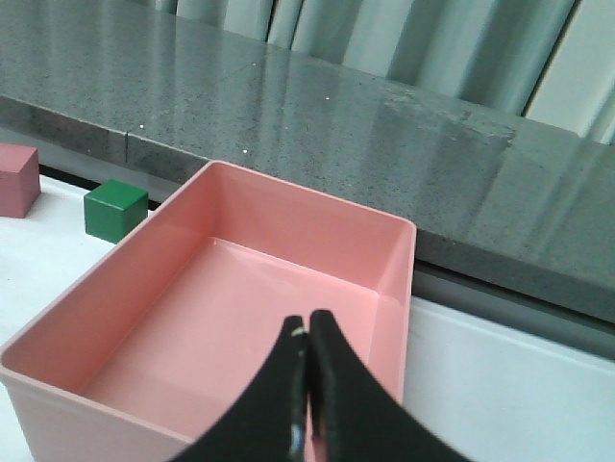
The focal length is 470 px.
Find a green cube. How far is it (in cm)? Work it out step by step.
Location: (116, 206)
Edge pixels: (104, 238), (123, 183)
Size in pixels = √((123 - 104)² + (238 - 183)²) = 58 px
Physical size ≈ 6.5 cm
Distance = focal length × physical size / size in pixels = 470 × 6.5 / 58 = 52.7 cm
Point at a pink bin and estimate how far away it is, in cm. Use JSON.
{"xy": [146, 350], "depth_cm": 41.1}
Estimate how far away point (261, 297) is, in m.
0.498
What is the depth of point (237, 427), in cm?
6.9
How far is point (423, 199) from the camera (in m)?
0.576
